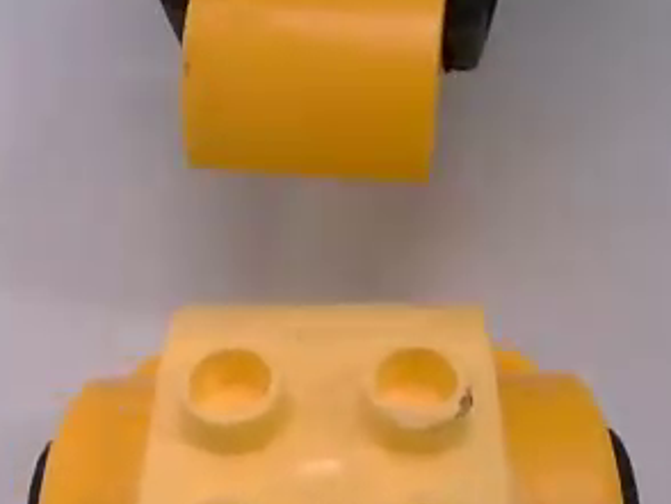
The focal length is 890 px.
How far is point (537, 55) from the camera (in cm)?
18.6
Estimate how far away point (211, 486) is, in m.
0.079
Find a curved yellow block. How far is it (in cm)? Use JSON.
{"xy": [558, 436], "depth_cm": 8.7}
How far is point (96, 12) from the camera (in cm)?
20.9
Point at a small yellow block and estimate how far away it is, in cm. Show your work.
Pixel: (313, 19)
Opposite edges: (191, 2), (441, 20)
Apparent span = √((441 - 191)² + (20 - 2)²) = 251 px
Physical span ≈ 3.1 cm
Distance from the camera = focal length · physical span / apparent span = 890 · 3.1 / 251 = 11.0 cm
